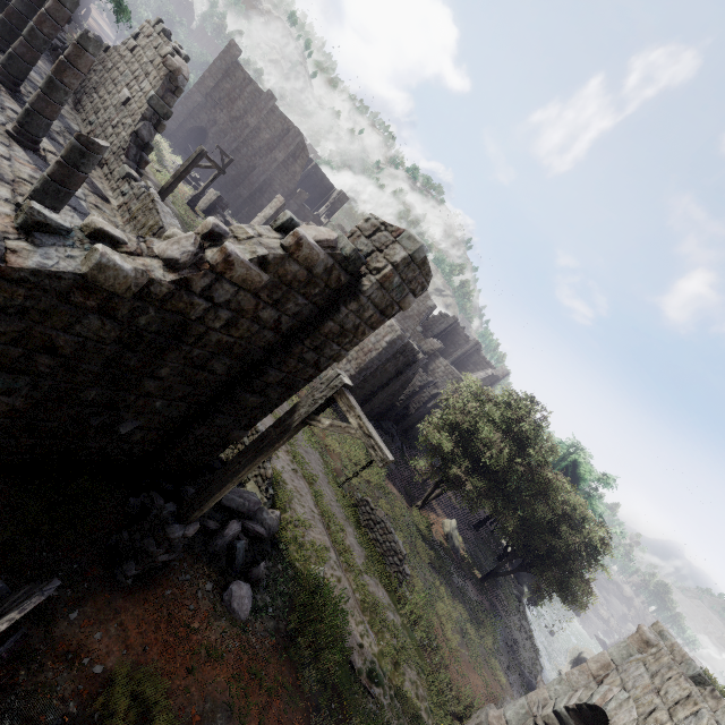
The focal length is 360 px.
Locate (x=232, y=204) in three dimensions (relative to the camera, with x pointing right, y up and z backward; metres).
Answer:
(-15.70, 19.13, -43.88)

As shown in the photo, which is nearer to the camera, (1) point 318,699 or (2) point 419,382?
(1) point 318,699

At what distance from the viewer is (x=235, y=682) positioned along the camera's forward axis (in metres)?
6.04

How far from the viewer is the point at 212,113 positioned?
39219 mm

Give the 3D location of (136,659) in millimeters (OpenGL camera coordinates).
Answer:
(-3207, -4220, -5145)

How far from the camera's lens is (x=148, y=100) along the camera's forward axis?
12180mm

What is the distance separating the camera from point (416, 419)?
37.8m

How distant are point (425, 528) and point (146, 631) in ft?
51.9

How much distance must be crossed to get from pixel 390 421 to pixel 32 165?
2667 centimetres

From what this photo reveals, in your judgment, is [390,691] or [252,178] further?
[252,178]

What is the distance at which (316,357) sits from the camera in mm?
7254

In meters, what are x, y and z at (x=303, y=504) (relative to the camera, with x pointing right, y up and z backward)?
(-1.85, -4.42, -11.27)

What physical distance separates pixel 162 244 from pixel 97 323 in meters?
1.26

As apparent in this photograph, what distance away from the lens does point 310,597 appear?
823 cm

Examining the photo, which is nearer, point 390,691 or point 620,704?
point 620,704

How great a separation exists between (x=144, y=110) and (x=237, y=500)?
13.2 meters

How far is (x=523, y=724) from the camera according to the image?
9.44 m

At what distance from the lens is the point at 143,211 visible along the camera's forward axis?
35.3 feet

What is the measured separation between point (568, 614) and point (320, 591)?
8594 cm

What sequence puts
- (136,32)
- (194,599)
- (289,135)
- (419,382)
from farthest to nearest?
(289,135)
(419,382)
(136,32)
(194,599)

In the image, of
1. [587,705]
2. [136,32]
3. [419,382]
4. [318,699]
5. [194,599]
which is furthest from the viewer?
[419,382]

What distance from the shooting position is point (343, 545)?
1155 centimetres

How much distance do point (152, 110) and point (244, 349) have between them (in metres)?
11.6
